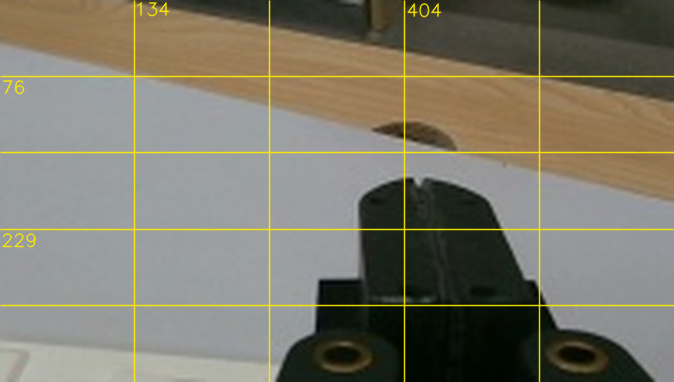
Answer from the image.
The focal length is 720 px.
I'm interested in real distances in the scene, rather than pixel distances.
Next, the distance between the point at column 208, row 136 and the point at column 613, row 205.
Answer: 18.1 centimetres
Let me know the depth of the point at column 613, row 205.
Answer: 28.1 centimetres
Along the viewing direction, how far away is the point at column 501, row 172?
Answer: 30.0 centimetres
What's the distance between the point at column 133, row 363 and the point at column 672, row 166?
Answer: 24.9 centimetres
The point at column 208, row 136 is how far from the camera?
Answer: 33.6 centimetres
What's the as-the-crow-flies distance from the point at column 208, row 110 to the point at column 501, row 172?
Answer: 14.5 centimetres
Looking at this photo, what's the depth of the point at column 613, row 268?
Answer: 25.7 centimetres
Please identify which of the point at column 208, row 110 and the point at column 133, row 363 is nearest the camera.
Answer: The point at column 133, row 363
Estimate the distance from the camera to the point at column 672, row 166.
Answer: 32.4 centimetres
